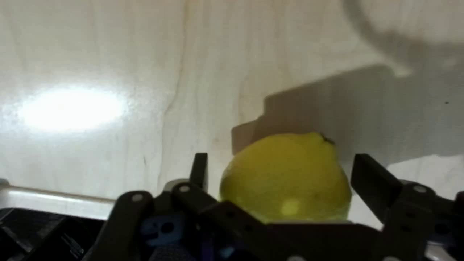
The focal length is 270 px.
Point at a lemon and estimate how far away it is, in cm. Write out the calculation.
Position in the image: (284, 182)
Edge pixels: (222, 179), (345, 175)
Span in the image = sqrt((345 - 222)^2 + (179 - 175)^2) = 123 px
Real span: about 6.5 cm
Depth = focal length * real span / span in the image = 270 * 6.5 / 123 = 14.3 cm
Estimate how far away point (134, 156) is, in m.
0.183
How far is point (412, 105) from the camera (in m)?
0.155
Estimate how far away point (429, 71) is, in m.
0.147
